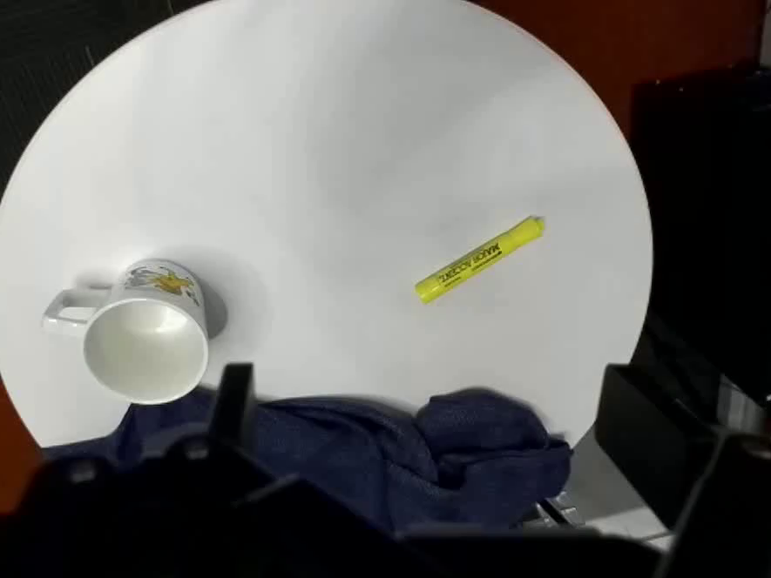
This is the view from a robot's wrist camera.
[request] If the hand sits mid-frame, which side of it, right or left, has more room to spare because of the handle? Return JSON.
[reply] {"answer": "right"}
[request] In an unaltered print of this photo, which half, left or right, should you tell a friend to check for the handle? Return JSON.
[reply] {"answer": "left"}
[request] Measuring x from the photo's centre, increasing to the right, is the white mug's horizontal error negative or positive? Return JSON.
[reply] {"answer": "negative"}
